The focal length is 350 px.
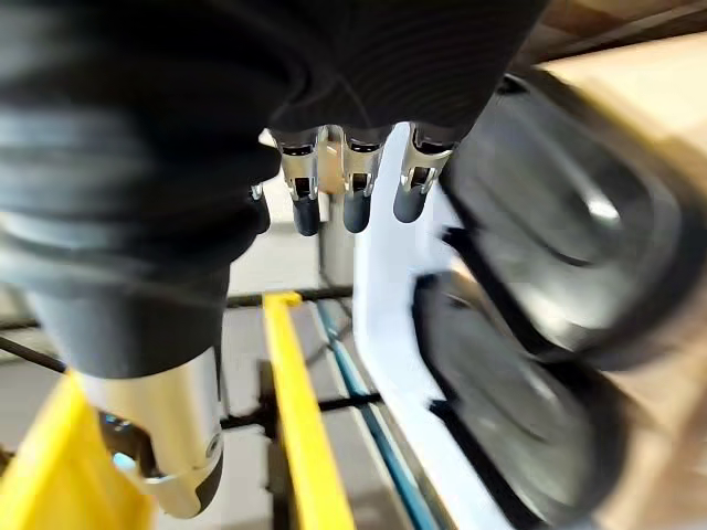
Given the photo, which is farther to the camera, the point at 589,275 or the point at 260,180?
the point at 589,275

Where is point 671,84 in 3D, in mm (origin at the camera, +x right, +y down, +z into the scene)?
(168, -100, 172)

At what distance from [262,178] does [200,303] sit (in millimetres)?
26

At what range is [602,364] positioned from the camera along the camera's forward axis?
0.216 metres

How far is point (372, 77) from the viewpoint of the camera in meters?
0.066

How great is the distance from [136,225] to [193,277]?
1.2 cm

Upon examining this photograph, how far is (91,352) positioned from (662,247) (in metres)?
0.227

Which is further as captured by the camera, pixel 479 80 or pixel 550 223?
pixel 550 223

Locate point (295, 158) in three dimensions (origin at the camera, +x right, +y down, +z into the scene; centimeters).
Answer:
(-1.6, -4.9, 13.7)

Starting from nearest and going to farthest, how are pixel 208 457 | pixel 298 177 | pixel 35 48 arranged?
pixel 35 48, pixel 208 457, pixel 298 177

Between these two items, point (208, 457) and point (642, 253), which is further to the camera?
point (642, 253)

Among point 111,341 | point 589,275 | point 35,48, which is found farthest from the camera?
point 589,275

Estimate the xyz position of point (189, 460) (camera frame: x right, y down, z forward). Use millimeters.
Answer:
(-34, 41, 81)

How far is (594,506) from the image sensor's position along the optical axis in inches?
8.66

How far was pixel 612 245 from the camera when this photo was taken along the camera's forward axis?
0.620 ft

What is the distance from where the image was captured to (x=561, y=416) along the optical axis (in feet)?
0.776

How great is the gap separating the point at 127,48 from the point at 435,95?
0.187 feet

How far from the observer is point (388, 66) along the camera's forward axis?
0.063m

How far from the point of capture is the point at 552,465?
0.244 m

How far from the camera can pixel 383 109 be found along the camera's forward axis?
0.075m

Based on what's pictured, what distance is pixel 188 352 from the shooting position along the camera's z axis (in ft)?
0.227

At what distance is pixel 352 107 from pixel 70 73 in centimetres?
4.9

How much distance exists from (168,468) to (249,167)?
0.225ft
